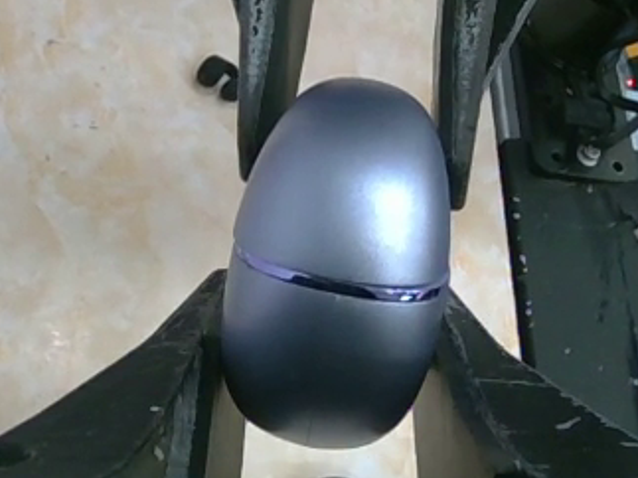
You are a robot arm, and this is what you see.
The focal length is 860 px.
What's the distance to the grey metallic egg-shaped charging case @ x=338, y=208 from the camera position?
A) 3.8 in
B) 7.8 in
A
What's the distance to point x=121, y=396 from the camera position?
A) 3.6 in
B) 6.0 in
A
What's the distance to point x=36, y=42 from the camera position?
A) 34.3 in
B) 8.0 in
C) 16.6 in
C
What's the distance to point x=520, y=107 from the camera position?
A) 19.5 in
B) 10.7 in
A
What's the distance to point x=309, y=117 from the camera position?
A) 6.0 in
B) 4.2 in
B
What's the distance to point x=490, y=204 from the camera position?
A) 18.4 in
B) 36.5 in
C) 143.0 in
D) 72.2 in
A
